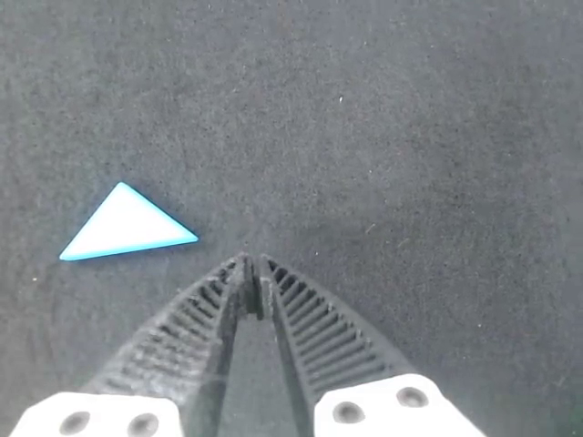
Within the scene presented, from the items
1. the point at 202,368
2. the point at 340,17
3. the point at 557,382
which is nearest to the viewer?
the point at 202,368

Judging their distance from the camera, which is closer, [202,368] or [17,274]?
[202,368]

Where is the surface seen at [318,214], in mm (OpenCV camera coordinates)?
(12, 1, 156)

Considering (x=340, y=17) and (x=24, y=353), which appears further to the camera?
(x=340, y=17)

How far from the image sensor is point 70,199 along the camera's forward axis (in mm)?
157

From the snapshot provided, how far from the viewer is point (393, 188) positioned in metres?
0.158

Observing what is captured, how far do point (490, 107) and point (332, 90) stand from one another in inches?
2.46

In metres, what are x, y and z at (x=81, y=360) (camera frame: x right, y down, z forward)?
(-0.073, 0.053, 0.148)

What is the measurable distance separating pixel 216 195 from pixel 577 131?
143 millimetres

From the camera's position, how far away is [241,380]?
0.483ft

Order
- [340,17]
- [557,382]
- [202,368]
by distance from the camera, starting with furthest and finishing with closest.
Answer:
[340,17]
[557,382]
[202,368]

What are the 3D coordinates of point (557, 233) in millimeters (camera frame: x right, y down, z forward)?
(102, 8, 156)

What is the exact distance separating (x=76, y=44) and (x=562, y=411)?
23.0 centimetres

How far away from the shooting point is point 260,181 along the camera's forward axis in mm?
158

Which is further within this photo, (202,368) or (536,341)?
(536,341)

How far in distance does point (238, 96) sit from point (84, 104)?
60 millimetres

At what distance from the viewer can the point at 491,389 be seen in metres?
0.147

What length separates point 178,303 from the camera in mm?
102

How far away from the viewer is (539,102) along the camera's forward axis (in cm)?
16.4

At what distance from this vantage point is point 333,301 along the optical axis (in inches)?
4.10

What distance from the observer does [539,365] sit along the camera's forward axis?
149mm

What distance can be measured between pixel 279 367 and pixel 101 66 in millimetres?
135

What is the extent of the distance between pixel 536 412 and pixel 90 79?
208mm
